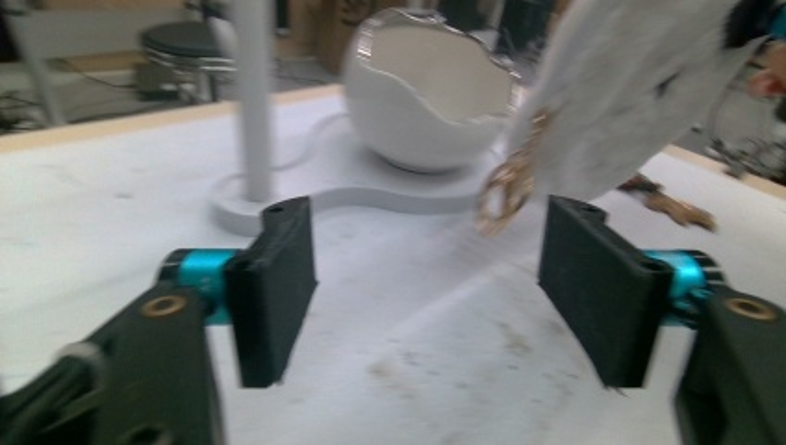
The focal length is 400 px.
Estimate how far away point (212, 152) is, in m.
0.330
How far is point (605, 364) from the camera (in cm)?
8.1
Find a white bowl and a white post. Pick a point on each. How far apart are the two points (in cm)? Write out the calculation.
White bowl: pixel (455, 108), depth ≈ 34.6 cm
White post: pixel (258, 152), depth ≈ 24.5 cm
Offset across the image ≈ 14.6 cm
Depth offset = 34.6 − 24.5 = 10.1 cm
Distance = √(offset across the image² + depth offset²) = √(14.6² + 10.1²) = 17.8 cm
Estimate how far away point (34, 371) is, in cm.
16.4
